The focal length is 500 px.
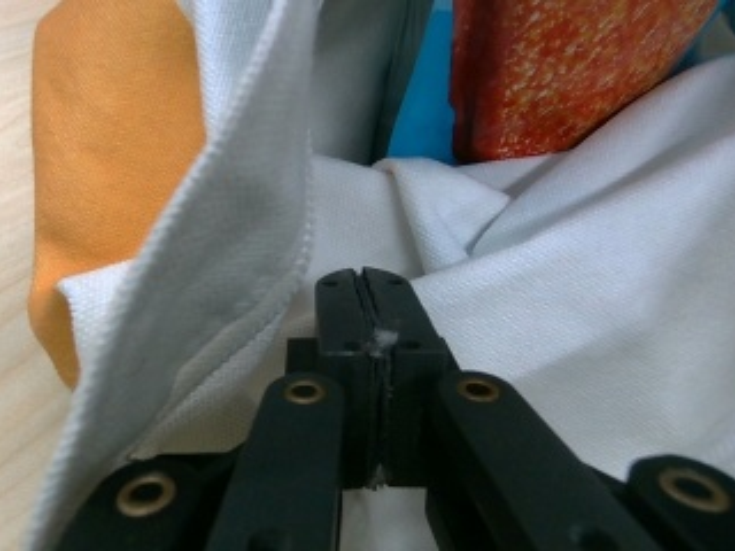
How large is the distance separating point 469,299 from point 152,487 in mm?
68

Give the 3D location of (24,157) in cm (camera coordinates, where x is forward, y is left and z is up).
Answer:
(16.6, 12.2, 4.2)

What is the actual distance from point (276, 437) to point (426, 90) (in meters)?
0.100

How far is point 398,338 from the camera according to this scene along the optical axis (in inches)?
3.20

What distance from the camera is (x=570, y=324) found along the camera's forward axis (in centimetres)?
10.5

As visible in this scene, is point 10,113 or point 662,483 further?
point 10,113

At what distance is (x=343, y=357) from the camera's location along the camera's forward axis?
0.252 feet

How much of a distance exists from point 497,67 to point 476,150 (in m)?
0.022

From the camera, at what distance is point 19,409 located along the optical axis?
0.400 feet

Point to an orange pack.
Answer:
[109,148]

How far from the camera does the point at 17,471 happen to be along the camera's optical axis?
11.4 centimetres

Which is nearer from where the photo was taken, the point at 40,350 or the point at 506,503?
the point at 506,503

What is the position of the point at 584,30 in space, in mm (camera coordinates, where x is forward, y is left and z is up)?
(116, -48, 55)

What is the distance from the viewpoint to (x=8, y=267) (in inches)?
5.61

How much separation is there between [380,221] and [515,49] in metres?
0.049

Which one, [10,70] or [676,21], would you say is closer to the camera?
[676,21]

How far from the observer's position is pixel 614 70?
13.0 centimetres

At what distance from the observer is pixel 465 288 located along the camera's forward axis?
0.336 feet
